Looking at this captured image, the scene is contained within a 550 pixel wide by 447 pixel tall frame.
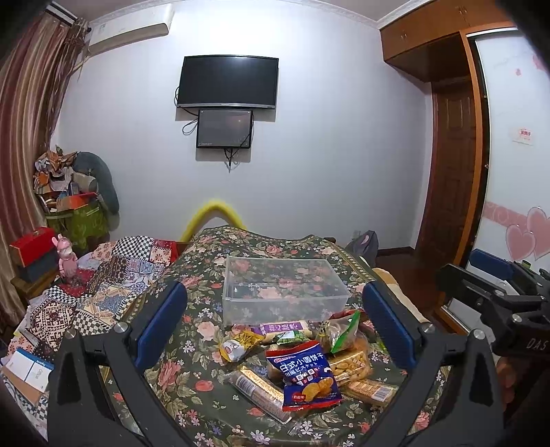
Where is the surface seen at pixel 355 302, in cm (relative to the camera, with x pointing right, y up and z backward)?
(20.0, -20.3, -47.7)

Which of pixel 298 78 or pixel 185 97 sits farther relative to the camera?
pixel 298 78

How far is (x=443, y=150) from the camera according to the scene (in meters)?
1.558

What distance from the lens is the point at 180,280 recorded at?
0.520 m

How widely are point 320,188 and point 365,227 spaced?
25.33 inches

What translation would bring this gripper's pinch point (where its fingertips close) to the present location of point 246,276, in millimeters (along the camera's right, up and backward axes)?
(-71, -101, -385)

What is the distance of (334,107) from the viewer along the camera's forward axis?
1.522m

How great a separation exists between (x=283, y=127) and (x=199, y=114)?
0.644 meters

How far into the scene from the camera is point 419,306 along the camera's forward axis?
1.256 m

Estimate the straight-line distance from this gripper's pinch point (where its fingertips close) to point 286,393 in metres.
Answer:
0.195

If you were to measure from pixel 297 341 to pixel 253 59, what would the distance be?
1.698 meters

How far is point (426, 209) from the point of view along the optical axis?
1.878 metres

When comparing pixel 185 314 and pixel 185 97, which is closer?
pixel 185 314

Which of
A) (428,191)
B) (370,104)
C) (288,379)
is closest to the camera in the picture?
(288,379)

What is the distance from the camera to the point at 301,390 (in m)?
0.198

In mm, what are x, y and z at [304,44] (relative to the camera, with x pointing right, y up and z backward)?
(245, 1486, -1297)

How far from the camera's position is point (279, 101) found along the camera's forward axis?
56.66 inches

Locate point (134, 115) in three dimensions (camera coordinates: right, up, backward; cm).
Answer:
(-111.4, 84.3, -123.6)

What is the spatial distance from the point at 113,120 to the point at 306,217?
73.59 inches

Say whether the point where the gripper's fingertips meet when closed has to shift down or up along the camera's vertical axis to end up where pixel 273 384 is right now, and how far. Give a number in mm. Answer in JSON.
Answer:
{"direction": "down", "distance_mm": 193}

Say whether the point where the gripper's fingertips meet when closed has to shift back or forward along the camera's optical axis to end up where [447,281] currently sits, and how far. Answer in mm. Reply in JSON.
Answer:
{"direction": "back", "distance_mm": 34}

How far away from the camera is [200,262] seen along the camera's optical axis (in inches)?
24.74

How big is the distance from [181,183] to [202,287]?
1.235 metres

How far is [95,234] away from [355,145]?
7.434ft

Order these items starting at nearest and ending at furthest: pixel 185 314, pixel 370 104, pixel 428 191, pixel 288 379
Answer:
pixel 288 379
pixel 185 314
pixel 370 104
pixel 428 191

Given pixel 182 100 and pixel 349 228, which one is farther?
pixel 349 228

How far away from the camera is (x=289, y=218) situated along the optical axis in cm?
175.1
